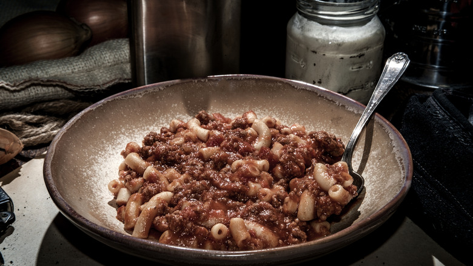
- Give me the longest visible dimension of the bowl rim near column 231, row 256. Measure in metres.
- ~0.205 metres
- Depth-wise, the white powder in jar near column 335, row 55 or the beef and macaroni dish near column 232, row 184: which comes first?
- The beef and macaroni dish
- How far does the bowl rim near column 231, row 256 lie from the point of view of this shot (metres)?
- ~0.345 metres
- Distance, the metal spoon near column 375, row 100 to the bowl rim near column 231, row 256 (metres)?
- ~0.175 metres
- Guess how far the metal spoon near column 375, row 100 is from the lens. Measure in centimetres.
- ~45.7 centimetres
